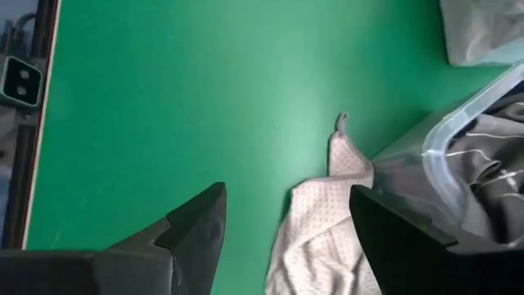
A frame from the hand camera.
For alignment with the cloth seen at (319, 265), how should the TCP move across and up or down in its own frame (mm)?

Right: 46 mm, down: 156 mm.

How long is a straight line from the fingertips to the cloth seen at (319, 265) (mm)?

About 202 mm.

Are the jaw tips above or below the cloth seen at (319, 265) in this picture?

Above.

